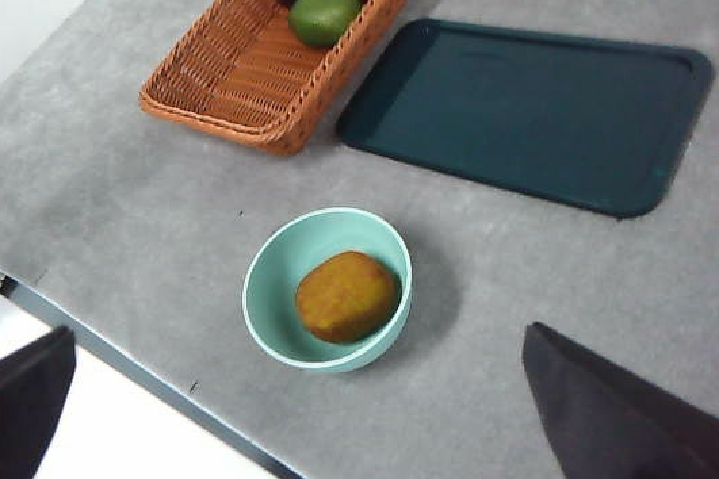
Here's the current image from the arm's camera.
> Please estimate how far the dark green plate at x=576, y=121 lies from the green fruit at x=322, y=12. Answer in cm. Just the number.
24.7
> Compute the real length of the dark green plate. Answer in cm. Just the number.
26.7
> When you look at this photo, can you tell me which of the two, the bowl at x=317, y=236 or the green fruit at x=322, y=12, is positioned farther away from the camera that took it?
green fruit
